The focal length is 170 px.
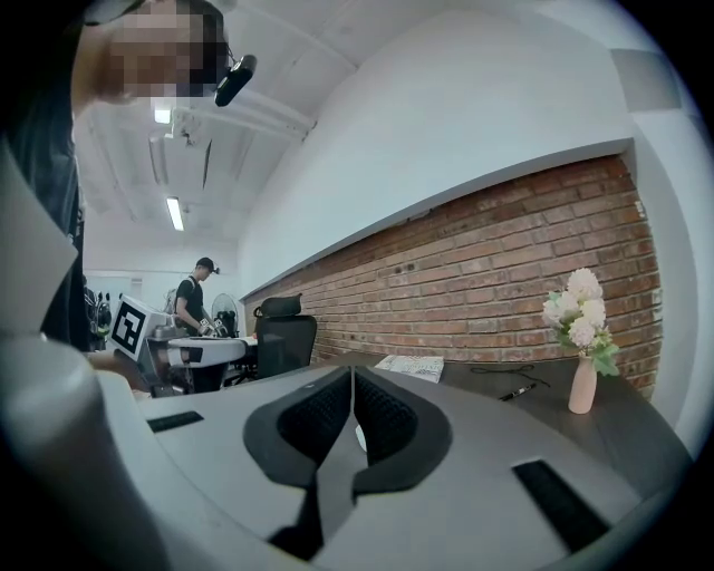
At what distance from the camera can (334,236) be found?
1.014 meters

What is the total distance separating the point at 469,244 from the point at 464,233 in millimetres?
52

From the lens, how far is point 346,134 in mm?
958

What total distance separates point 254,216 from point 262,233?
91.0 cm

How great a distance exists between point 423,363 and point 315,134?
200.9 cm

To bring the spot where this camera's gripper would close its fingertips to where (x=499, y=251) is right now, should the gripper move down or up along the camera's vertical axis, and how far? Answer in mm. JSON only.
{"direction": "up", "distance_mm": 171}

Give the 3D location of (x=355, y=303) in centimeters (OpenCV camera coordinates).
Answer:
(0.1, 13.8, 106.5)

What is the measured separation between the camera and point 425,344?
28.59 inches

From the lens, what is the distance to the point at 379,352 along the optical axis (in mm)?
912

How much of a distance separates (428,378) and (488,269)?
466 millimetres

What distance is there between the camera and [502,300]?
20.08 inches

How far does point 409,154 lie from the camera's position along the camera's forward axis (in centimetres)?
63.2

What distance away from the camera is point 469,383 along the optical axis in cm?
43.7

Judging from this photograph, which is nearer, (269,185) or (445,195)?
(445,195)

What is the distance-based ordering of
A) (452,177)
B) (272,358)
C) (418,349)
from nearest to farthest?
(452,177), (418,349), (272,358)

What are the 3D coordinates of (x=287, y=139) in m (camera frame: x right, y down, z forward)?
(-0.728, -1.531, 1.408)

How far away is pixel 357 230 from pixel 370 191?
0.216m

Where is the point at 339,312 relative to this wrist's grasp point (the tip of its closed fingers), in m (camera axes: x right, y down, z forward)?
(-0.102, 0.164, 1.067)

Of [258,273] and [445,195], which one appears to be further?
[258,273]

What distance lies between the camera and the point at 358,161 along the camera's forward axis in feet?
2.841

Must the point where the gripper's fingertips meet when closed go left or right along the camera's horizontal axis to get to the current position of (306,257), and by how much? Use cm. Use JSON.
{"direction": "left", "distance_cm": 37.2}

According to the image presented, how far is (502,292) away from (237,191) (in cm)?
370.0

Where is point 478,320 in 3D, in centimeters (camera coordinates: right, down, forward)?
(48.9, 15.3, 57.2)

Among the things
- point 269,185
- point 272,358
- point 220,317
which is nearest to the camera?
point 272,358

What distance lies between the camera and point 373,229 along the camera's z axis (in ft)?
2.814

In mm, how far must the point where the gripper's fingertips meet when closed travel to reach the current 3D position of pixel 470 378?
605
